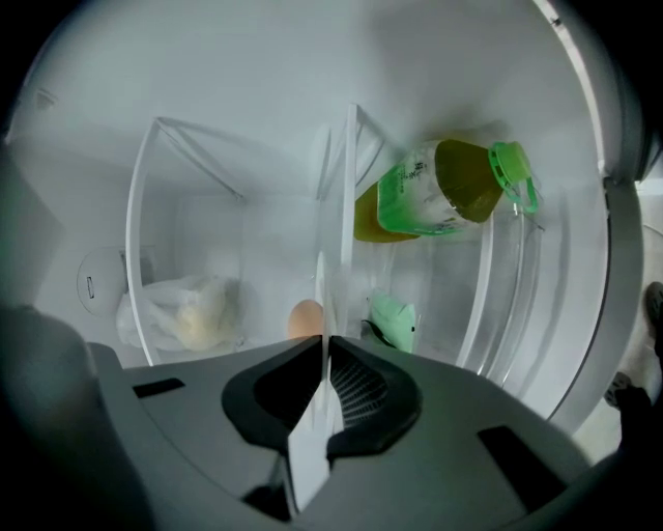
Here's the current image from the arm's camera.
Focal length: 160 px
### camera to the green-capped bottle at column 444, row 187 distance pls
A. 10.7 cm
B. 3.5 cm
C. 18.8 cm
D. 6.1 cm
A.

### Out of the egg at column 304, row 319 and the white bag at column 191, row 317, which is closer in?
A. the white bag
B. the egg
B.

### What is the depth value of the surface at column 354, row 274?
A. 39.9 cm
B. 56.0 cm
A.

### Give me the range from the camera to the surface at column 298, row 178.
A. 14.0 cm
B. 26.1 cm
B.

### Hey, which is nearer the camera, the surface at column 296, row 140 or the surface at column 379, row 324?
A. the surface at column 379, row 324
B. the surface at column 296, row 140
B.

### Pick the nearer of the surface at column 259, row 178 and the surface at column 270, row 132.
A. the surface at column 259, row 178
B. the surface at column 270, row 132
B.

### In the actual world, the egg at column 304, row 319 is how far from the surface at column 379, row 324?
A. 24.5 cm
B. 15.3 cm
C. 39.1 cm
D. 9.6 cm
A.

### What distance separates the white bag at column 191, row 317 from the green-capped bottle at column 444, row 187?
A. 38.0 cm
B. 70.0 cm
A.

